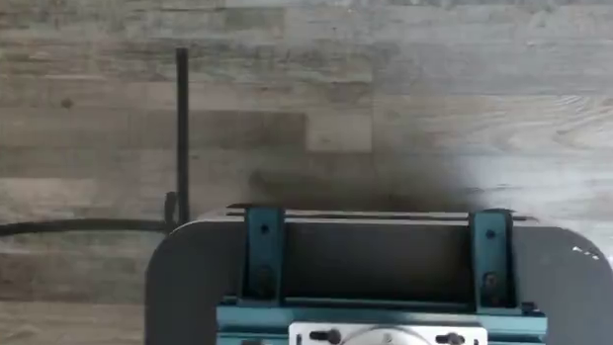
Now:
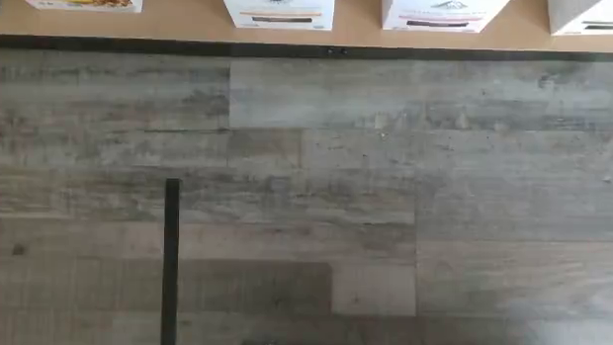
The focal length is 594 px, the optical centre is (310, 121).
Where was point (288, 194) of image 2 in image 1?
[273, 59]
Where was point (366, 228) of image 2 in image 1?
[334, 86]
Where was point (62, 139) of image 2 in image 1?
[95, 17]
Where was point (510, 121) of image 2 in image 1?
out of view
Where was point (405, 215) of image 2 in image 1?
[365, 76]
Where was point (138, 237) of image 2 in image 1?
[157, 93]
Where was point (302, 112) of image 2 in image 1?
out of view
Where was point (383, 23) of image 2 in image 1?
out of view
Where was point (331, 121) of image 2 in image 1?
[307, 0]
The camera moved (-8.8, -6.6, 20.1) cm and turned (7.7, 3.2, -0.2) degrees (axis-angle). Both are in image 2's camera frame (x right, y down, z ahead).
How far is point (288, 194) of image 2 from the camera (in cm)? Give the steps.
In image 1: (273, 59)
Lens distortion: small
Corrected for the turn = (273, 59) rotated by (-7.7, -3.2, 0.2) degrees = (240, 139)
Parallax in y = 139 − 194 = -55 px
Pixels from centre = 139 − 121 = 18 px
Depth = (focal length × move down − pixels from centre × move ahead) ÷ parallax = (594 × (-6.6) − 18 × 20.1) ÷ (-55) = (-3920.4 − 361.8) ÷ (-55) = -4282.2 ÷ (-55) = 77.9 cm
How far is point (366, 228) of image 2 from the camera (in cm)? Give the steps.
In image 1: (334, 86)
Lens distortion: small
Corrected for the turn = (334, 86) rotated by (-7.7, -3.2, 0.2) degrees = (301, 166)
Parallax in x = 301 − 366 = -65 px
Pixels from centre = 301 − 310 = -9 px
Depth = (focal length × move right − pixels from centre × move ahead) ÷ parallax = (594 × (-8.8) − (-9) × 20.1) ÷ (-65) = (-5227.2 − (-180.9)) ÷ (-65) = -5046.3 ÷ (-65) = 77.6 cm
